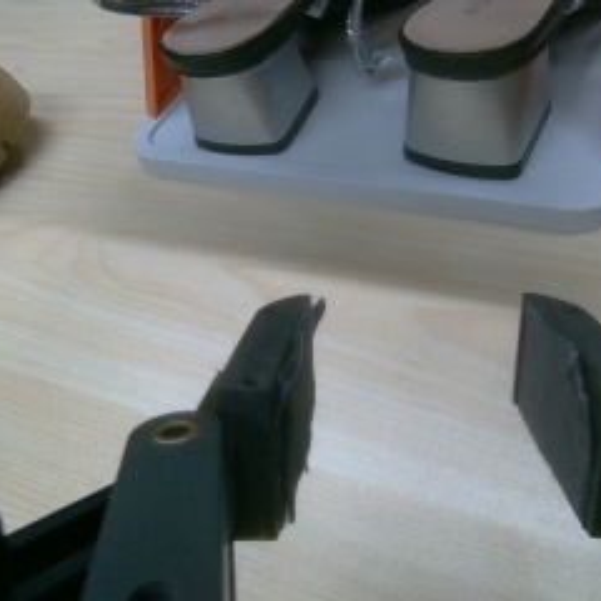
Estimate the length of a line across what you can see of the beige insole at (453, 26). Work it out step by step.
Actual size ≈ 4.4 cm
Endpoints: (406, 26), (534, 26)
Size in the image = 534 - 406 = 128 px
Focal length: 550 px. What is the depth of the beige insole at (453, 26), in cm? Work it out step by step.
Depth = focal length · actual size / size in the image = 550 · 4.4 / 128 = 18.9 cm
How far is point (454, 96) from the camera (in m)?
0.195
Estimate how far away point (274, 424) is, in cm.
7.1
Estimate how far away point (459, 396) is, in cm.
17.6
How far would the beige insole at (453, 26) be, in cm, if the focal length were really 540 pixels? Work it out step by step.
Depth = focal length · actual size / size in the image = 540 · 4.4 / 128 = 18.6 cm
